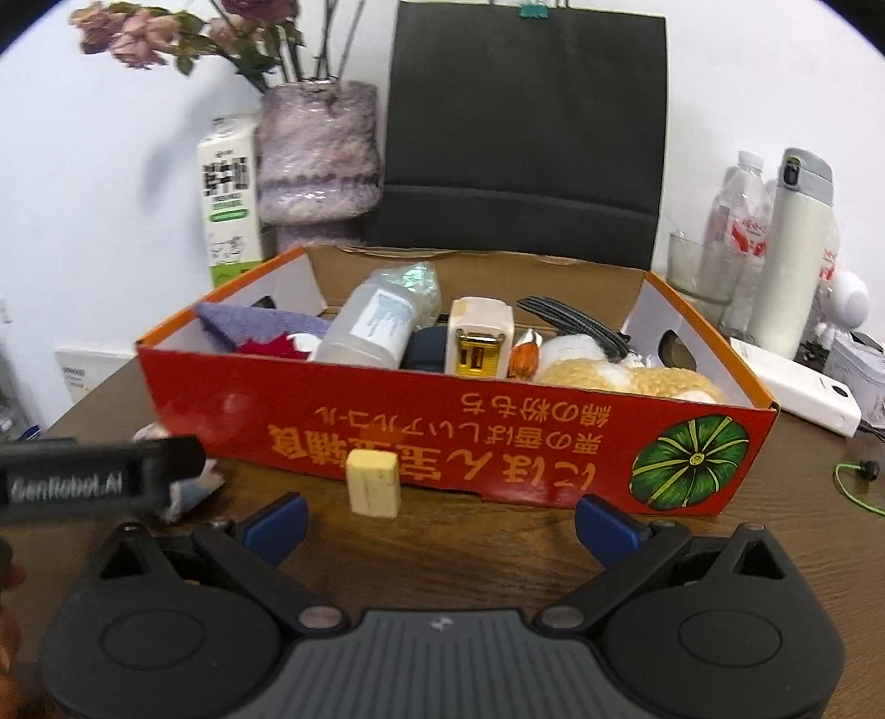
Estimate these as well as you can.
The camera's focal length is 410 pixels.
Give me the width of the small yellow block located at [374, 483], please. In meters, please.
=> 0.024m
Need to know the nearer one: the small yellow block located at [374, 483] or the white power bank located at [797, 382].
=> the small yellow block
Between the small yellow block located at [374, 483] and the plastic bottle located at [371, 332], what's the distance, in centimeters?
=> 7.5cm
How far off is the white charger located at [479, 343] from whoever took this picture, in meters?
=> 0.209m
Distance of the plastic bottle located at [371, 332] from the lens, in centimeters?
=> 20.1cm
